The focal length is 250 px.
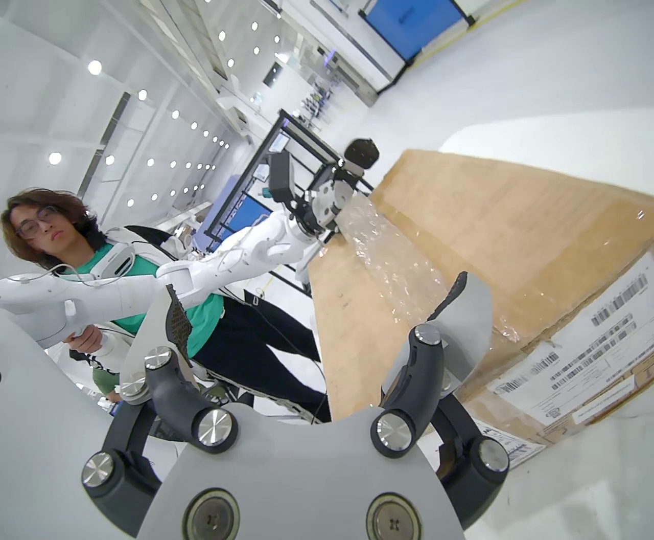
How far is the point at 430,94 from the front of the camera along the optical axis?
2592 millimetres

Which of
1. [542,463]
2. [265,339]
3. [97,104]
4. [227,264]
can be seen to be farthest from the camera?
[97,104]

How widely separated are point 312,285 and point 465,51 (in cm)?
338.1

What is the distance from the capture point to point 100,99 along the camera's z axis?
3.172 m

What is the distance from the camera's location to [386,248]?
0.867 ft

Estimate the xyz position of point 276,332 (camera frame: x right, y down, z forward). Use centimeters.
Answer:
(-15.4, 28.0, 95.5)

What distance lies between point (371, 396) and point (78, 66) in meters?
4.424

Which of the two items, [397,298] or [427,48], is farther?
[427,48]

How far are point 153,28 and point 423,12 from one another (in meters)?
3.731

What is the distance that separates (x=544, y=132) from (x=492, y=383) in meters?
0.439

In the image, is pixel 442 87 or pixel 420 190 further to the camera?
pixel 442 87

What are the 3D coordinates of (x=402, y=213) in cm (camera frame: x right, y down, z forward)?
(10.1, -5.4, 28.1)

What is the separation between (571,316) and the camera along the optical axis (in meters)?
0.110

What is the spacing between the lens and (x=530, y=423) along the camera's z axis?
0.159 metres

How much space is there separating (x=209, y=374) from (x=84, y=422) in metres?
0.590

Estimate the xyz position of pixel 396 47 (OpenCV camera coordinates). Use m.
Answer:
(1.328, -3.418, 3.719)

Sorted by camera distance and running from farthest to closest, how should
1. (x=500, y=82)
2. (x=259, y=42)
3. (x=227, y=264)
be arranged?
(x=259, y=42) → (x=500, y=82) → (x=227, y=264)

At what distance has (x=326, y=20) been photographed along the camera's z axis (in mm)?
3596

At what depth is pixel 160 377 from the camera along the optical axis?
73 mm

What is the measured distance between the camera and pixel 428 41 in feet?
10.538

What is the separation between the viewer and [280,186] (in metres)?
0.336

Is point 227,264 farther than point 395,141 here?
No

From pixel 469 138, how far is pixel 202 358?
989mm
